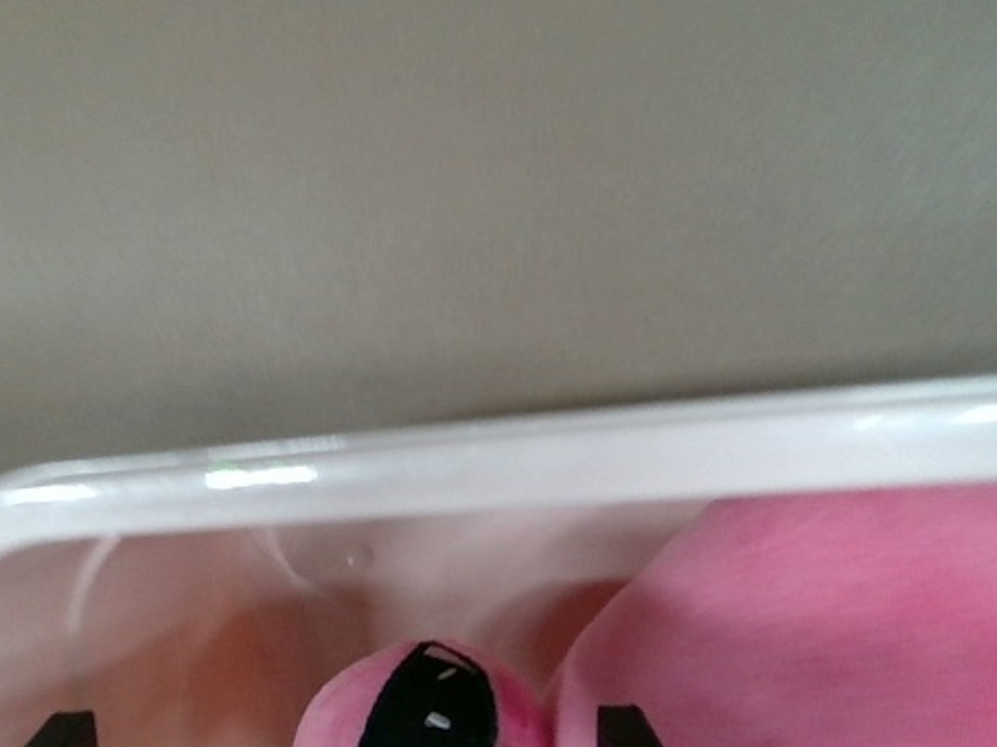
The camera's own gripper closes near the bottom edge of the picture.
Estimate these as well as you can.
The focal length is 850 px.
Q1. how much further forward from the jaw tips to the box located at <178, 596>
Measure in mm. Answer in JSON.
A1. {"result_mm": 99}

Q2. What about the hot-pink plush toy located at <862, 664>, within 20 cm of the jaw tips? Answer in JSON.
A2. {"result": true}

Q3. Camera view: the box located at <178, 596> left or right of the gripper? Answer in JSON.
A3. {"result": "left"}

